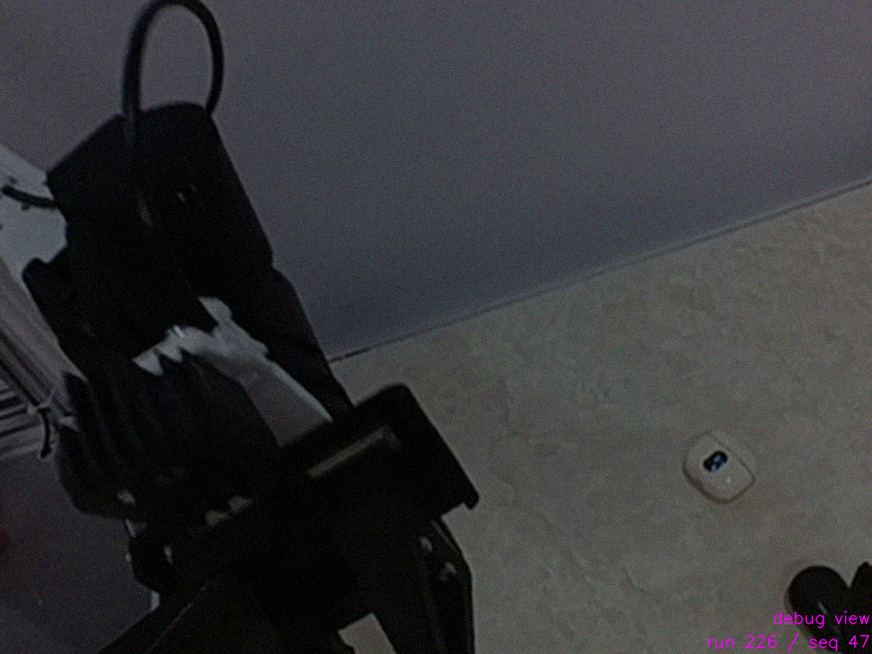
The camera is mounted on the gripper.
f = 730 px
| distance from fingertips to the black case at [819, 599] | 41 centimetres |
